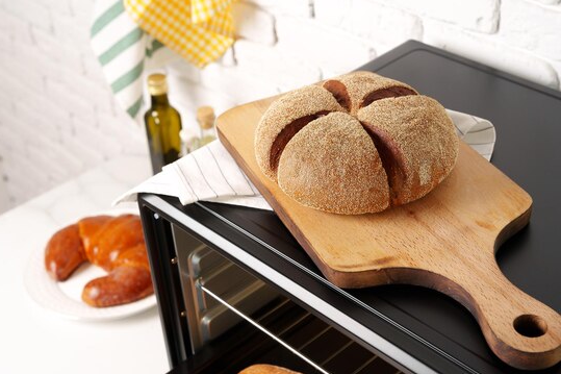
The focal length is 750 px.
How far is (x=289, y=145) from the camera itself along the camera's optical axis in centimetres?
76

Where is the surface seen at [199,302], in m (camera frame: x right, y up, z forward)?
(-0.11, -0.16, 1.02)

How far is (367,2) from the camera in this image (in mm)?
1237

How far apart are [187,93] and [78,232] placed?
0.42 metres

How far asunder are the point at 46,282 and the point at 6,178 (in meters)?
1.36

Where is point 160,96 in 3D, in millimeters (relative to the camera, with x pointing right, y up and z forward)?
(-237, 179, 1475)

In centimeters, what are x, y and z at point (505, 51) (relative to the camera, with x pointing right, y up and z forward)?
(33, 20, 110)

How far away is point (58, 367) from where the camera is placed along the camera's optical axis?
1304 millimetres

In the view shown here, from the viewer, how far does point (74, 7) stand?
1879mm

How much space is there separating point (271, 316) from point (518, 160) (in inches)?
16.1

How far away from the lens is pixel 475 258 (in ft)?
2.32

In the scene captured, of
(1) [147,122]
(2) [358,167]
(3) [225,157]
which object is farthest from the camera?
(1) [147,122]

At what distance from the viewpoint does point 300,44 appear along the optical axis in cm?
140

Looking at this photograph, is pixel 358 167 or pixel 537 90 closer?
pixel 358 167

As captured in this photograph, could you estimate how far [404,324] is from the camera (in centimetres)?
68

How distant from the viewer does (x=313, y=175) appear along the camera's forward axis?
74cm

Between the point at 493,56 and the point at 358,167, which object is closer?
the point at 358,167

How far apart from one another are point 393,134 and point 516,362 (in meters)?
0.24

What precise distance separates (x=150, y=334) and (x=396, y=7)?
71 cm

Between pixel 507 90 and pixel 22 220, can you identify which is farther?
pixel 22 220

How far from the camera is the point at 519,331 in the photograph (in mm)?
655

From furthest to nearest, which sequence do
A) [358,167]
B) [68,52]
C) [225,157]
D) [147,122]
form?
[68,52]
[147,122]
[225,157]
[358,167]

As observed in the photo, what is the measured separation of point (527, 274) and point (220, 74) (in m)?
1.01
